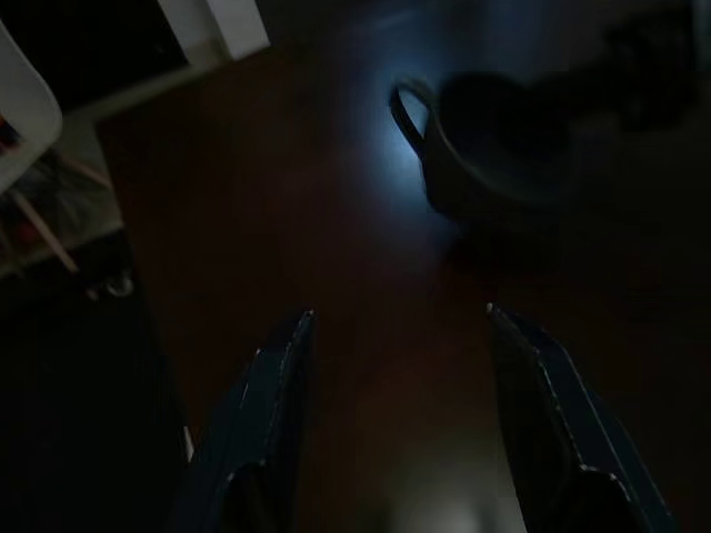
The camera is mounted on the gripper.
> What depth would a depth sensor at the camera report for the mug at column 488, row 157? Give it in centimetres.
about 28.9 centimeters
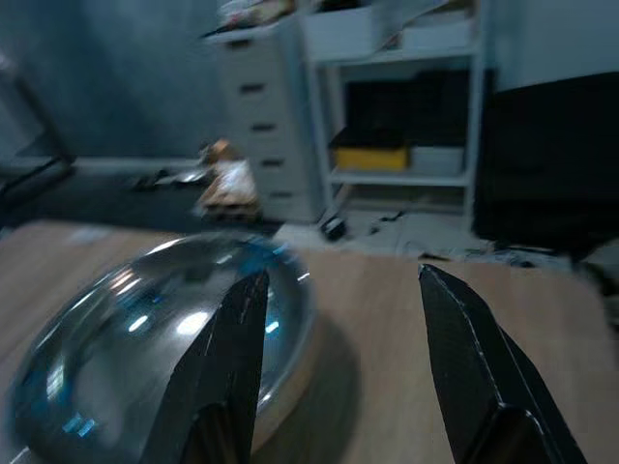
> What depth would a depth sensor at the camera report for pixel column 82, row 241? Give it in centimetres.
about 55.0 centimeters
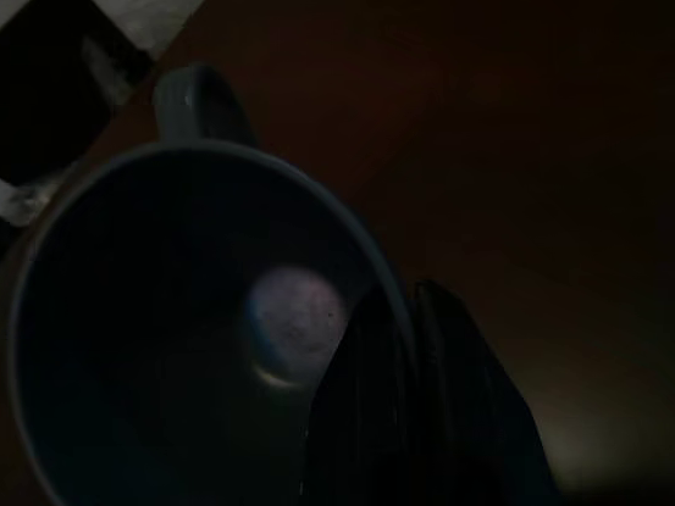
> What depth would a depth sensor at the camera report for pixel column 526, row 457? Give it in centimetres.
about 6.6 centimeters
